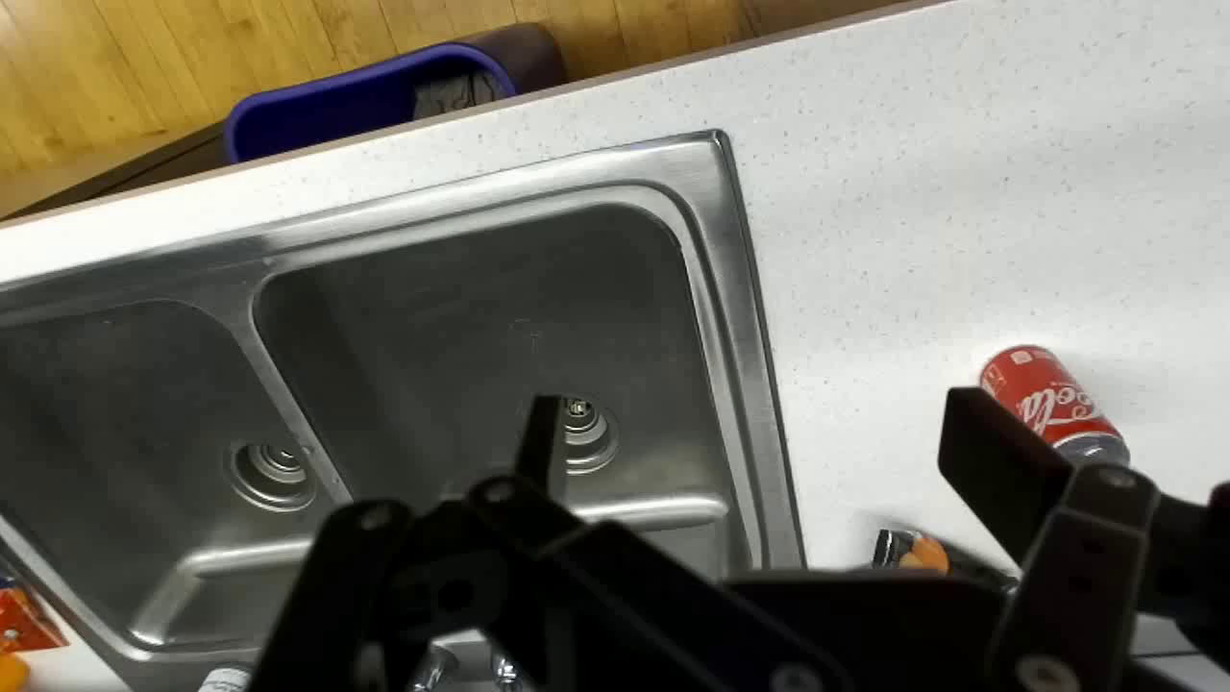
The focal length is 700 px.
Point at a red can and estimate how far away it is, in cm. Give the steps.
Position in the image: (1031, 383)
Edges: (998, 354), (1126, 462)
Span in pixels = sqrt((1126 - 998)^2 + (462 - 354)^2) = 167 px
Actual span ≈ 10.8 cm
Distance from the camera = focal length * actual span / span in pixels = 700 * 10.8 / 167 = 45.3 cm
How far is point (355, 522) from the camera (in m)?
0.105
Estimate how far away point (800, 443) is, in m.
0.581
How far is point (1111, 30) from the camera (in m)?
0.407
